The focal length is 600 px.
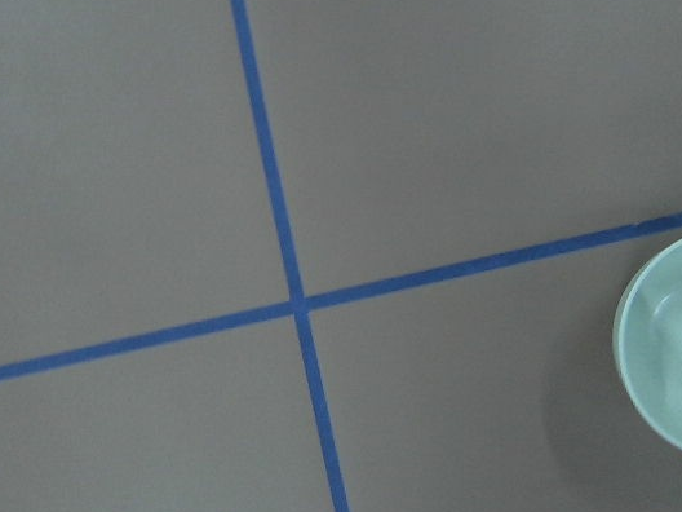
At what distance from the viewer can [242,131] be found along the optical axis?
1.365 feet

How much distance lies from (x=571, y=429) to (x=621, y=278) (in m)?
0.108

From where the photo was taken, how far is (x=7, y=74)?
1.399 feet

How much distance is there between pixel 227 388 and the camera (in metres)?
0.419

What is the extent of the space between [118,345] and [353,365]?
0.164m

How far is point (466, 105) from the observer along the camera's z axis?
0.406m

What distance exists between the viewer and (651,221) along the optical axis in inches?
15.69

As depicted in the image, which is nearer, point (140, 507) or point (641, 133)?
point (641, 133)

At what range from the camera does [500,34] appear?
403 millimetres

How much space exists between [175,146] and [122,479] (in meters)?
0.233

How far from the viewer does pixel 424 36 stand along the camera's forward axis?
407 mm

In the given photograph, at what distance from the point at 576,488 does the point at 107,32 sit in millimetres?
449

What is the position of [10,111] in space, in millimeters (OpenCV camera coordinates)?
(-231, -101, 427)

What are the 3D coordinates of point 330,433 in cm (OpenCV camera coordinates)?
(-0.7, 12.1, 41.4)

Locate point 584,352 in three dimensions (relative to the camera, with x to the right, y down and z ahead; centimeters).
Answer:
(16.5, 6.5, 40.3)

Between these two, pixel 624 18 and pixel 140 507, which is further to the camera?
pixel 140 507

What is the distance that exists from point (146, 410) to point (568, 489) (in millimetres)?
293

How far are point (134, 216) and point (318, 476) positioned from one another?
219 millimetres

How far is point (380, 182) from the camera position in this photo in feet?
1.346

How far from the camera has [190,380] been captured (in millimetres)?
420
